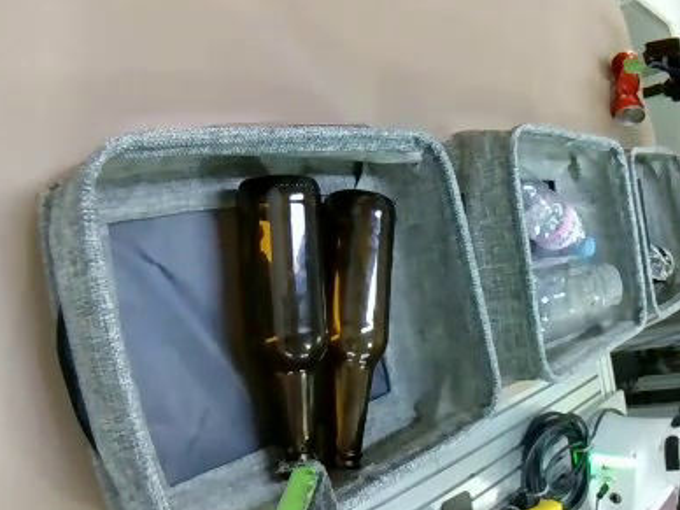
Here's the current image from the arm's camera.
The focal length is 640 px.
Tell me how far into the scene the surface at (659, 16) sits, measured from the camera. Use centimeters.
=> Roughly 135.1 centimeters.
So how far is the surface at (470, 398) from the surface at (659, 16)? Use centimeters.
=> Roughly 130.9 centimeters.
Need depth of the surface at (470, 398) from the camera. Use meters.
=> Roughly 0.479 meters.
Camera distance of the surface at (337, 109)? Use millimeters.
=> Roughly 525 millimeters.
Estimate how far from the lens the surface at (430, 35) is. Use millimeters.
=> Roughly 633 millimeters.
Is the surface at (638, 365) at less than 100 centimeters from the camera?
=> No.
